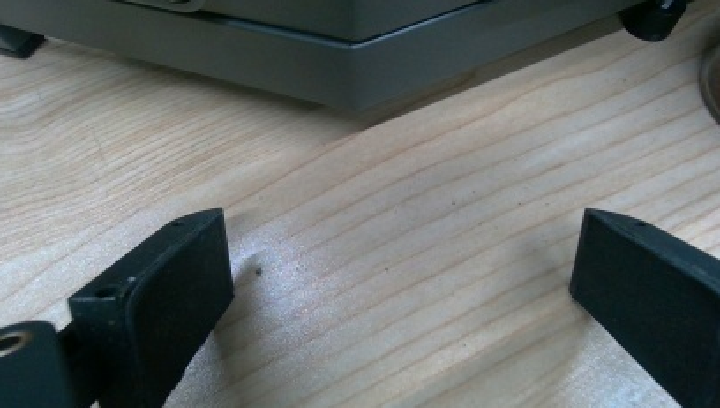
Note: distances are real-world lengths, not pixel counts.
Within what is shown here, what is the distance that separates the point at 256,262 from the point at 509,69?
0.482 feet

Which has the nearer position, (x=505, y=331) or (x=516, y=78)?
(x=505, y=331)

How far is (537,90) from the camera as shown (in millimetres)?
175

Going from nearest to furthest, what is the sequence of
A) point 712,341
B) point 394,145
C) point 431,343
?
point 712,341 → point 431,343 → point 394,145

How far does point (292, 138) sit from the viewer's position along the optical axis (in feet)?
0.50

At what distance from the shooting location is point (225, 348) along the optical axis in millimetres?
100

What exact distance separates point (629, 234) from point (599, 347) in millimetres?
63

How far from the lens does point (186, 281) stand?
7.1cm

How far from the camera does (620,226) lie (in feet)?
0.28

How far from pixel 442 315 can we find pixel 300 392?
0.154 ft

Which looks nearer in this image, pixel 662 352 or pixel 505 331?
pixel 662 352

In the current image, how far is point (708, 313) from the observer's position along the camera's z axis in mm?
65

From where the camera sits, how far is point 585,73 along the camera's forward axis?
0.590ft

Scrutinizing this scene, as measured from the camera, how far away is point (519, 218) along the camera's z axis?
15.1cm

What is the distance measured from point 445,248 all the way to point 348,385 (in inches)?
2.23

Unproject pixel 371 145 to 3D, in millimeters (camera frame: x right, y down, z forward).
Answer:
(5, -24, 161)

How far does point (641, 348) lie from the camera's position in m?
0.08

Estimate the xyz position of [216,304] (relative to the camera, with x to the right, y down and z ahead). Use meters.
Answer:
(-0.032, 0.022, 0.084)

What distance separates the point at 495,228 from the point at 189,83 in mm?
141

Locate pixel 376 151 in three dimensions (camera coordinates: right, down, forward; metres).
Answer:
(0.007, -0.022, 0.160)

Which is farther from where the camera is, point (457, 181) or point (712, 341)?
point (457, 181)

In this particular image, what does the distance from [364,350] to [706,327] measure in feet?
0.24

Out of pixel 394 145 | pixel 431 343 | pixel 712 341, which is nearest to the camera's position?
pixel 712 341
